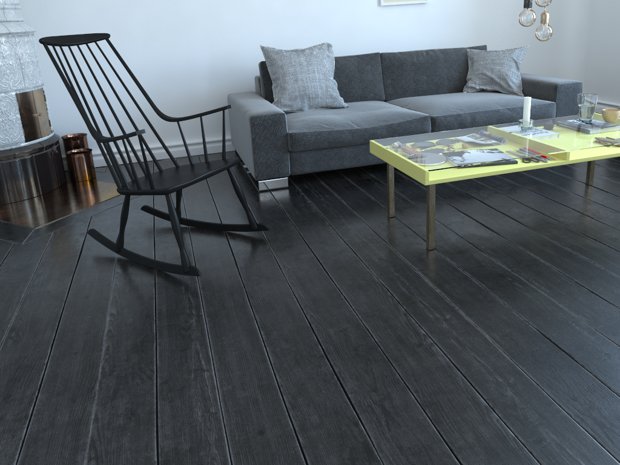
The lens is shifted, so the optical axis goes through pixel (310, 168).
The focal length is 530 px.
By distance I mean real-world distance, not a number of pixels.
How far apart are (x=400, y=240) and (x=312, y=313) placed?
727 millimetres

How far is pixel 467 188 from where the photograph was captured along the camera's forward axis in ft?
10.3

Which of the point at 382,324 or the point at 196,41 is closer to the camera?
the point at 382,324

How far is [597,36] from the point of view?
4.89 metres

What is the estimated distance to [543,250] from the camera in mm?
2314

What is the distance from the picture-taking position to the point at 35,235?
2.79 metres

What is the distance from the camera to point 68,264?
2.43 meters

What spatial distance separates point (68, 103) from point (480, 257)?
3.11m

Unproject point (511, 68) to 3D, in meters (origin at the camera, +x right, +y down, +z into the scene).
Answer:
(1.52, -0.76, 4.02)

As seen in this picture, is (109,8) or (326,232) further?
(109,8)

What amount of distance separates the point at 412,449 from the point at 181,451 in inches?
22.8

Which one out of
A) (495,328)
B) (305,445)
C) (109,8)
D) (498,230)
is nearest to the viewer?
(305,445)

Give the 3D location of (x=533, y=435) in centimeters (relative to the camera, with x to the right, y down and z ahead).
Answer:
(56, 67, 134)

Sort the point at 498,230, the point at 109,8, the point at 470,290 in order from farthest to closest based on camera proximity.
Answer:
the point at 109,8 > the point at 498,230 > the point at 470,290

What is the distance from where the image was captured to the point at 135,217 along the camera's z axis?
2987mm

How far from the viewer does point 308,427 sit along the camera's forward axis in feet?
4.60

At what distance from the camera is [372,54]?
4.09 meters

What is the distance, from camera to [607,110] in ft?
9.37

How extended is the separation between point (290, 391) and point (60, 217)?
6.78 ft

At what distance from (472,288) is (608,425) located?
72 centimetres

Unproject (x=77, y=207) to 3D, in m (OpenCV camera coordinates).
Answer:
(-1.38, 0.23, 3.18)

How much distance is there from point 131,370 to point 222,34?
9.63 feet

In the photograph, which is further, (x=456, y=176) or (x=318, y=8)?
(x=318, y=8)
